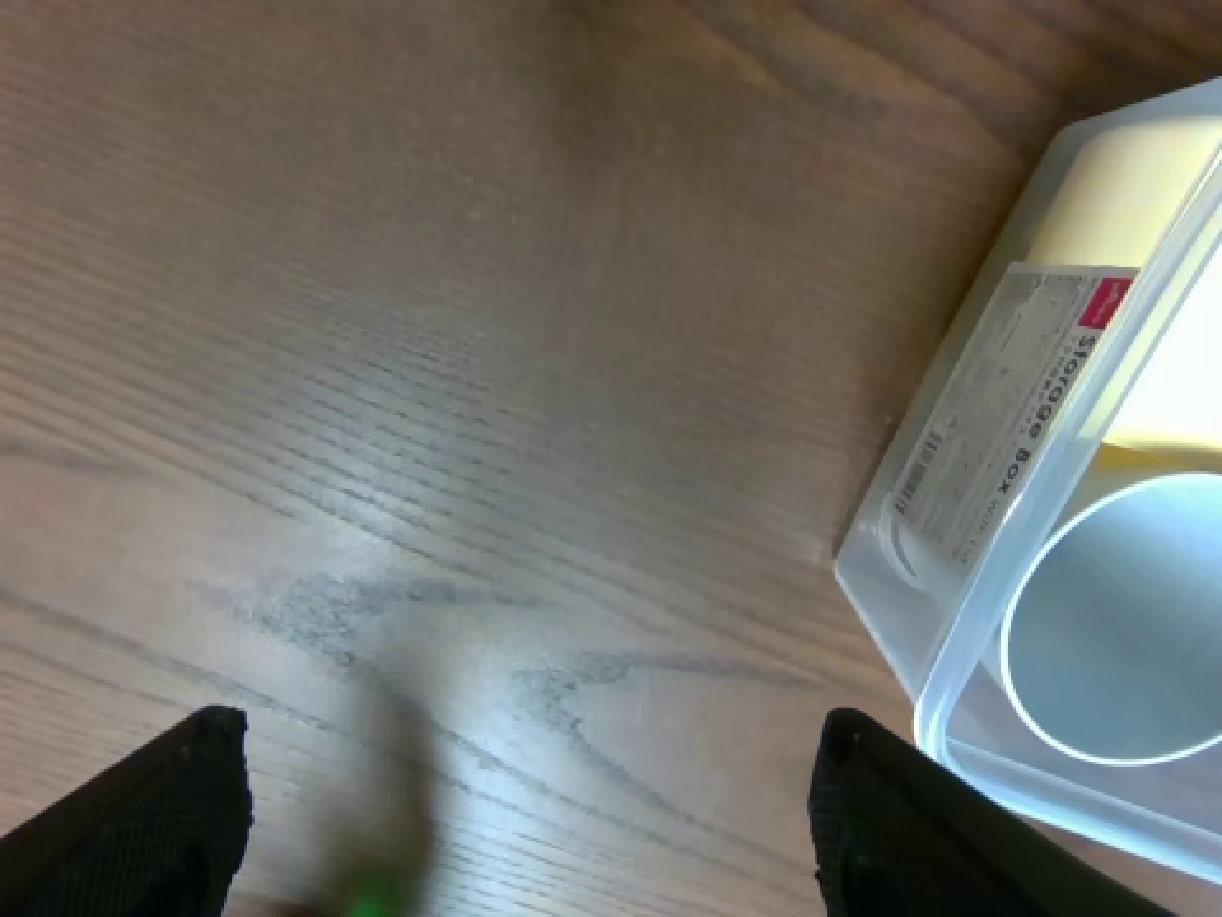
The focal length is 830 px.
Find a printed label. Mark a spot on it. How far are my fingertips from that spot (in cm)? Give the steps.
Where the fingertips would meet: at (509, 752), depth ≈ 9.5 cm
Printed label: at (1052, 306), depth ≈ 20.9 cm
Forward = object depth - fingertip depth = 20.9 - 9.5 = 11.4 cm
Right of the fingertips ≈ 13.7 cm
Down from the fingertips ≈ -7.3 cm
Total distance = sqrt(forward^2 + right^2 + down^2) = sqrt(11.4^2 + 13.7^2 + (-7.3)^2) = 19.3 cm
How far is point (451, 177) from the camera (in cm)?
25.3
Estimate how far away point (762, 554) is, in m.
0.29
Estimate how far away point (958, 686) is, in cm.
18.9
